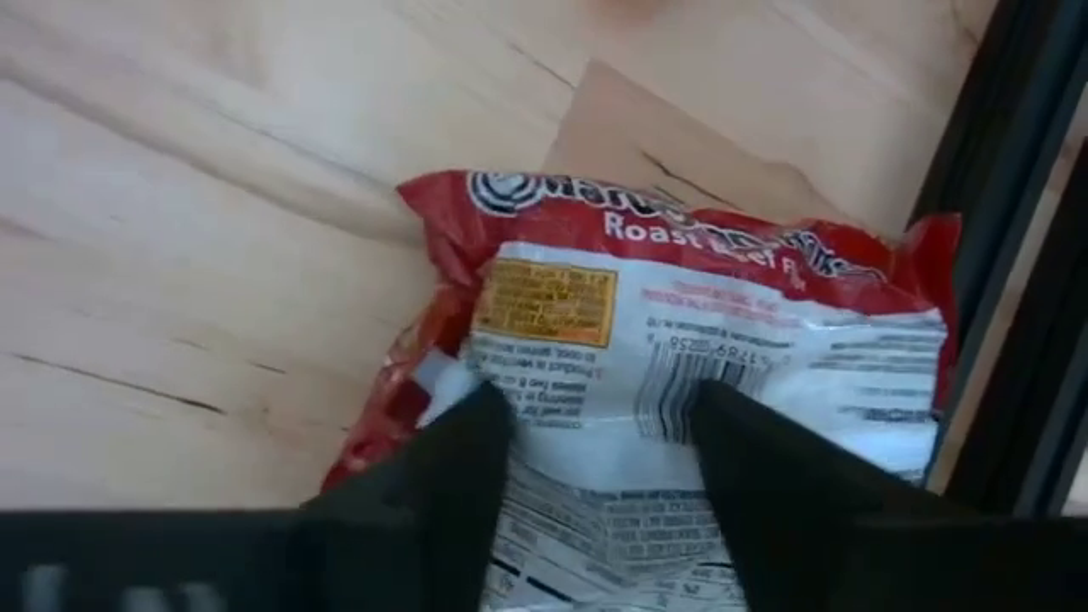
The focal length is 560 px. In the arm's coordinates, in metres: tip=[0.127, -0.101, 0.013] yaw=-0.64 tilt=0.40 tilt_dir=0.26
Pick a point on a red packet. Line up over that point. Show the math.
Red packet: pixel (680, 374)
Going straight down, the gripper lands at: (605, 406)
Error right in the image: about 0.009 m
Error up in the image: about 0.008 m
Image right, in the arm's axes = (cos(yaw), sin(yaw)) = (cos(-0.64), sin(-0.64)) = (0.802, -0.597)
Image up, in the arm's axes = (-sin(yaw), cos(yaw)) = (0.597, 0.802)
Move = error right * image right + error up * image up = 0.009 * (0.802, -0.597) + 0.008 * (0.597, 0.802) = (0.012, 0.001) m
Target = tip + move = (0.127, -0.101) + (0.012, 0.001) = (0.139, -0.100) m
Length of the move = sqrt(0.012^2 + 0.001^2) = 0.012 m
Lined up before moving (within 0.02 m)? 0.012 < 0.02, so yes
